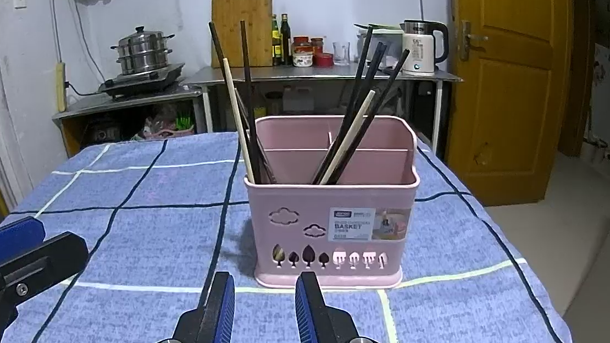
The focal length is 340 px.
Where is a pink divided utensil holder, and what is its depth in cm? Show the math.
Position in the image: (345, 232)
Endpoints: (249, 202), (413, 202)
Apparent size = 413 - 249 = 164 px
Physical size ≈ 13.6 cm
Distance = focal length * physical size / apparent size = 340 * 13.6 / 164 = 28.2 cm
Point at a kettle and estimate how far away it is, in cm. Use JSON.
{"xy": [418, 39], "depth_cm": 114.6}
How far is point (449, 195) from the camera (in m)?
0.42
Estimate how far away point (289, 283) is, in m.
0.32
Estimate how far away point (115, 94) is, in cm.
135.8
